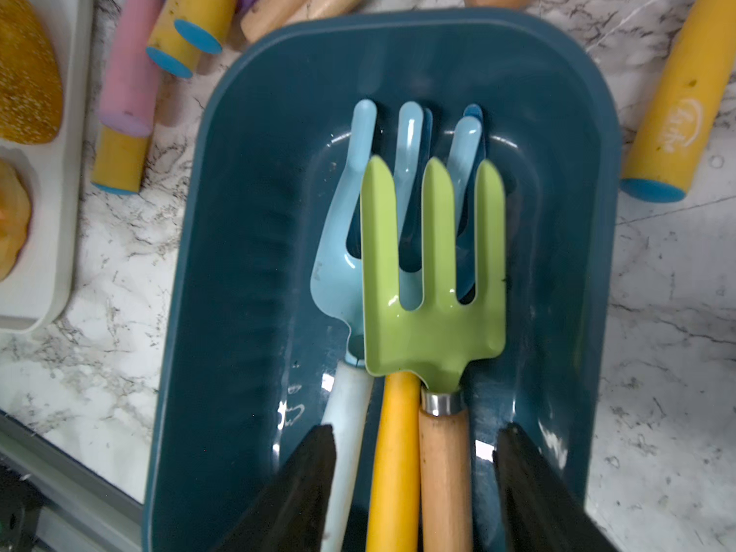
1. Turning the photo 90 degrees so its right edge becomes the bottom, would the yellow handle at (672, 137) be above or below the gripper?
below
2. To protect a centred gripper from the yellow handle, on which side should a bumper pad go, right or left?
right
